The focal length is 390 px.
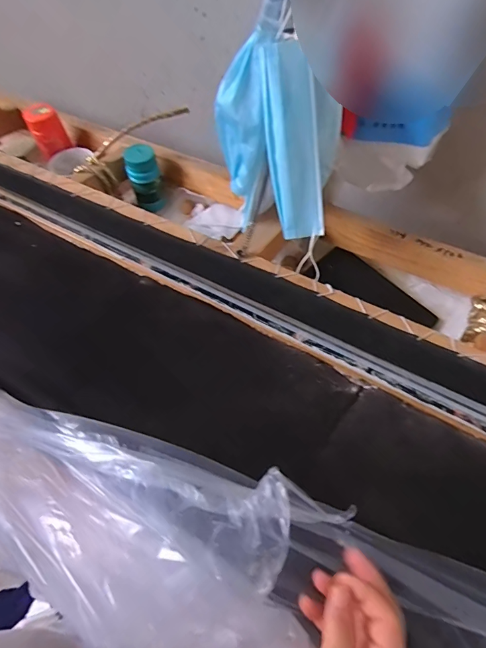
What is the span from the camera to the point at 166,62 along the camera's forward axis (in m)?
0.803

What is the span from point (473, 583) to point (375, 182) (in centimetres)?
43.1

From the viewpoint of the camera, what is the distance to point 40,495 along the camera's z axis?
411mm

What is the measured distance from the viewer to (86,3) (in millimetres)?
571

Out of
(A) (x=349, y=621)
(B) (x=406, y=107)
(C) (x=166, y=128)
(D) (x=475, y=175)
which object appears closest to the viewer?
(A) (x=349, y=621)

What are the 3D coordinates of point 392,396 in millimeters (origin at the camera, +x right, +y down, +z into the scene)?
(166, 80, 428)

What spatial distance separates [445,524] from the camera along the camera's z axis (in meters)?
0.360

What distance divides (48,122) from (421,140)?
0.536 metres

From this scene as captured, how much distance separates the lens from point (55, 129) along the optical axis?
608 mm

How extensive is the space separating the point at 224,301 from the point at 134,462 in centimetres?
21.5

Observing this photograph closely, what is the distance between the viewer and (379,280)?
53.6 centimetres

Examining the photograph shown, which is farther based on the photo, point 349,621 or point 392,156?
point 392,156

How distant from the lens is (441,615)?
320mm

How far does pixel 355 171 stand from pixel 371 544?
0.409m

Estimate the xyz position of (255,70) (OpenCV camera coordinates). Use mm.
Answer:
(12, -239, 366)

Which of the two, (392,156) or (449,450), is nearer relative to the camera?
(449,450)

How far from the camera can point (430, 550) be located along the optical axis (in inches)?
13.97

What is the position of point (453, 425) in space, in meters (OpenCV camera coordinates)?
(0.220, 0.106, 0.406)

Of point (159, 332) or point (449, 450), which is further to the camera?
point (159, 332)

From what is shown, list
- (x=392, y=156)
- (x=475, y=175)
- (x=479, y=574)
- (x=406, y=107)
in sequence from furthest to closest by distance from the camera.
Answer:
1. (x=475, y=175)
2. (x=392, y=156)
3. (x=406, y=107)
4. (x=479, y=574)

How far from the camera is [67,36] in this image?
627 mm

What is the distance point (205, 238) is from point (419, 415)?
30.8 cm

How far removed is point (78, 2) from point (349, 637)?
808 mm
